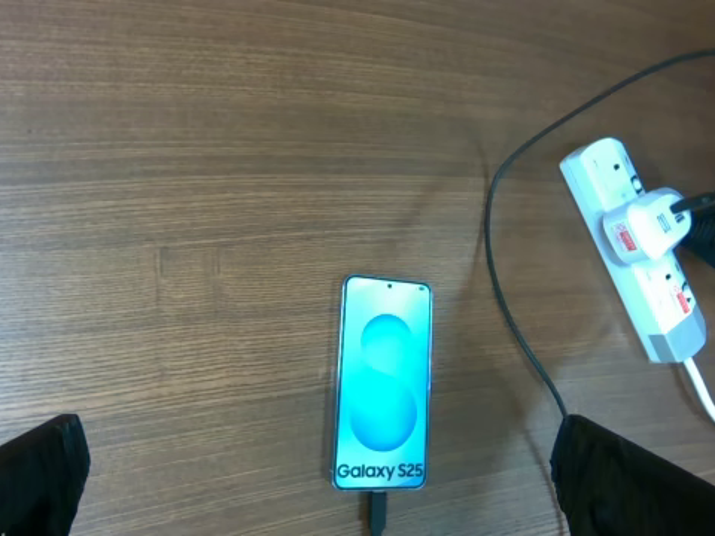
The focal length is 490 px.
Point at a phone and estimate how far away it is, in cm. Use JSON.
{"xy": [382, 411], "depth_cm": 33.7}
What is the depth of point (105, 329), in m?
0.29
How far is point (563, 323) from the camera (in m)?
0.41
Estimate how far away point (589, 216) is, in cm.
42.5
